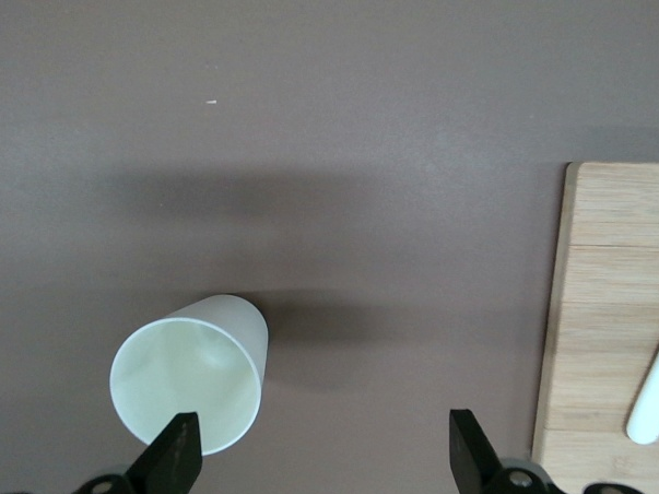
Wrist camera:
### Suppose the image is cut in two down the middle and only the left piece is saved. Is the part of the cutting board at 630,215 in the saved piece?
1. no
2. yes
1

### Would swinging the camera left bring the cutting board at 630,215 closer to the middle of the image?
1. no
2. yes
1

